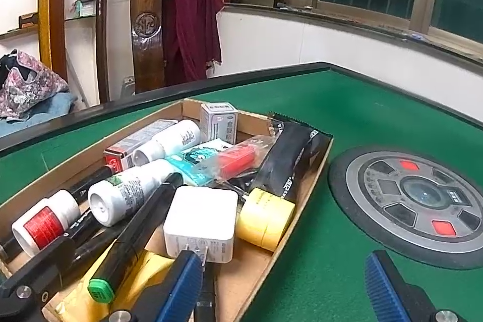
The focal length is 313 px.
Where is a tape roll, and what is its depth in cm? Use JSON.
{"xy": [265, 220], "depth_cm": 21.2}
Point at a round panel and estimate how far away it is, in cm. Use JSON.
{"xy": [419, 208], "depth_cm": 30.4}
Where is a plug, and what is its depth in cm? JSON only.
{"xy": [200, 223], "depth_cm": 19.1}
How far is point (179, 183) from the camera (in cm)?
24.5
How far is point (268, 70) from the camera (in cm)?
68.3
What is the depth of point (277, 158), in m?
0.272
